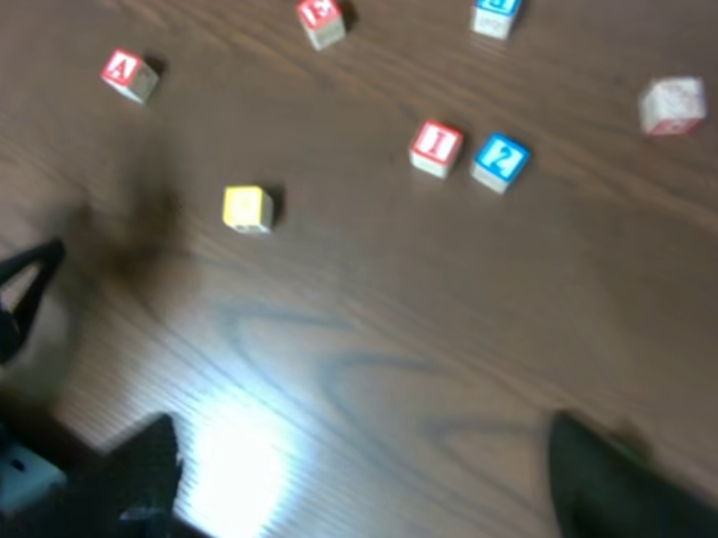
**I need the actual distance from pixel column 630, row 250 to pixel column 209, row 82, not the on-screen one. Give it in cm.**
That's roughly 38.9 centimeters.

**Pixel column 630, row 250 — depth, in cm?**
38.0 centimeters or so.

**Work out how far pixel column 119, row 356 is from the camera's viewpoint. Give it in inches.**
About 16.8 inches.

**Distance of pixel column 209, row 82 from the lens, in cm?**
It's about 45.3 centimeters away.

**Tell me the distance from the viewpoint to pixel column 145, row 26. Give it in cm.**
The depth is 47.2 centimeters.

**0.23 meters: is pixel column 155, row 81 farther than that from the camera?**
Yes.

